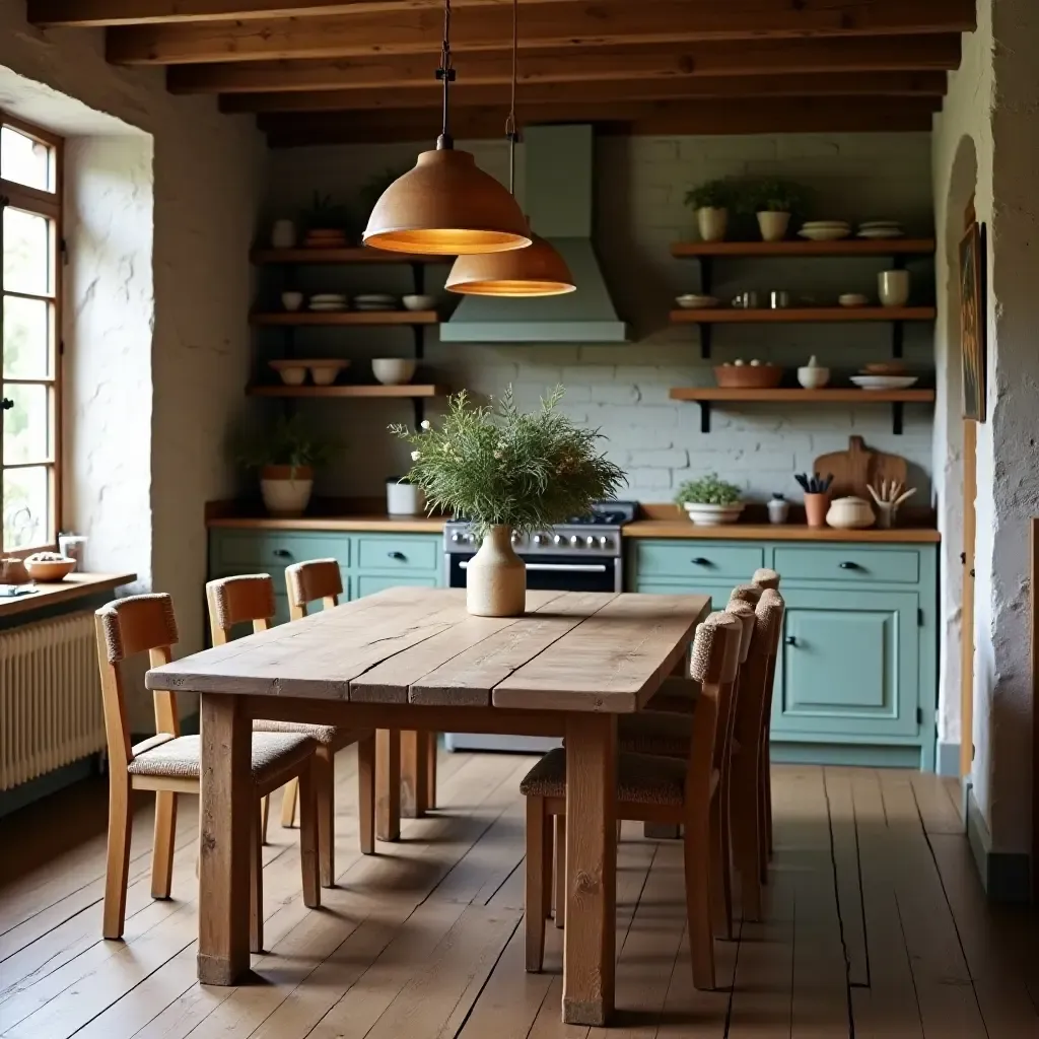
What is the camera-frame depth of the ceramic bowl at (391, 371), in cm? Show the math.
Opposite edges: (371, 368), (416, 368)
Actual size parallel to the image plane ≈ 20.5 cm
Size in the image = 416 - 371 = 45 px
Focal length ≈ 1420 px
Depth = focal length * actual size / size in the image = 1420 * 20.5 / 45 = 646.9 cm
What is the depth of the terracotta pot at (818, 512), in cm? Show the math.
Opposite edges: (816, 493), (816, 528)
Actual size parallel to the image plane ≈ 15.1 cm
Size in the image = 528 - 493 = 35 px
Depth = focal length * actual size / size in the image = 1420 * 15.1 / 35 = 612.6 cm
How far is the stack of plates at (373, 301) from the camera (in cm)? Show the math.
Opposite edges: (353, 301), (398, 301)
Actual size parallel to the image plane ≈ 20.7 cm
Size in the image = 398 - 353 = 45 px
Depth = focal length * actual size / size in the image = 1420 * 20.7 / 45 = 653.2 cm
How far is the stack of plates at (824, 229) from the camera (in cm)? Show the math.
Opposite edges: (798, 231), (851, 231)
Actual size parallel to the image plane ≈ 22.8 cm
Size in the image = 851 - 798 = 53 px
Depth = focal length * actual size / size in the image = 1420 * 22.8 / 53 = 610.9 cm
